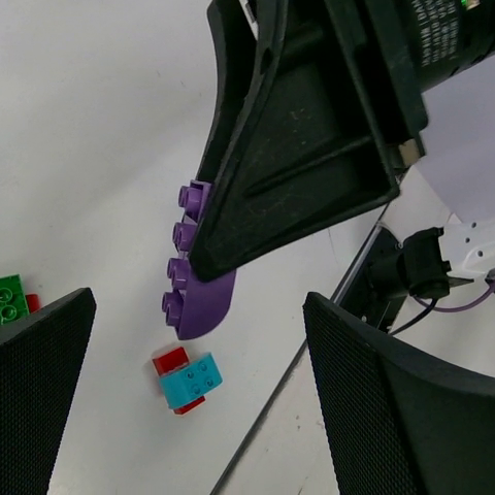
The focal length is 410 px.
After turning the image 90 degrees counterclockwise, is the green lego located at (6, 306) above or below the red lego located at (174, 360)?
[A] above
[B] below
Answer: [B] below
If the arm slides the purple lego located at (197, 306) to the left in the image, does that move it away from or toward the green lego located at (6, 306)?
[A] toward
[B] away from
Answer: [A] toward
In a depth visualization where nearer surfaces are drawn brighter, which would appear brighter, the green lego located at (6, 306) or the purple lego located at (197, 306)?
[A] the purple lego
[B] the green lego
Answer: [A] the purple lego
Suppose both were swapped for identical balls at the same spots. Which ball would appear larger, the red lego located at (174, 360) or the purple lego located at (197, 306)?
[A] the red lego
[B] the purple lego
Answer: [B] the purple lego
